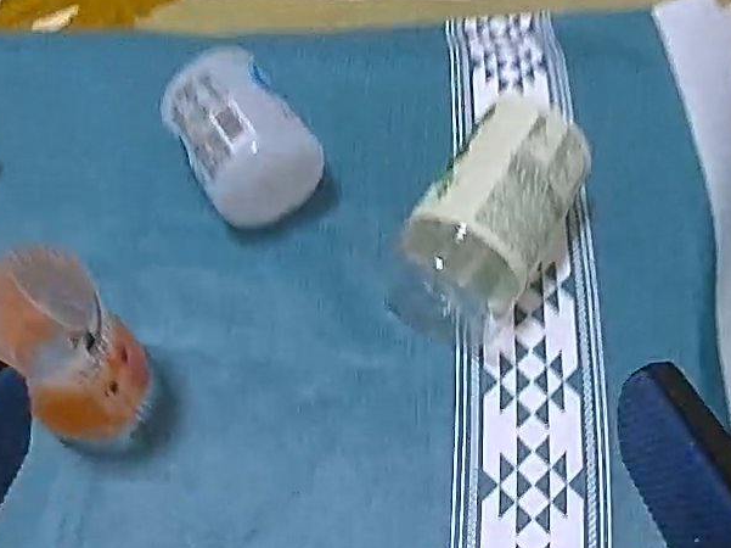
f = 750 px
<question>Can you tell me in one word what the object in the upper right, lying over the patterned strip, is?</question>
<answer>Cup</answer>
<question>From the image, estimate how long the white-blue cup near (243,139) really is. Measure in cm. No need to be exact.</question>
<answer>10 cm</answer>
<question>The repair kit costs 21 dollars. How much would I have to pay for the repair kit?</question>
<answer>21 dollars</answer>
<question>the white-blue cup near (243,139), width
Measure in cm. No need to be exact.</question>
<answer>6 cm</answer>
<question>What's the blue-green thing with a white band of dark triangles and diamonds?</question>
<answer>A piece of cloth</answer>
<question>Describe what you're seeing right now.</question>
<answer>I see an orange container, a whitish container and a pale green cup on a blue-green cloth with a white patterned band, with parts of my dark gripper at the edges.</answer>
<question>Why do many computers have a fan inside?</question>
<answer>The fan blows away heat so the parts don't get too hot.</answer>
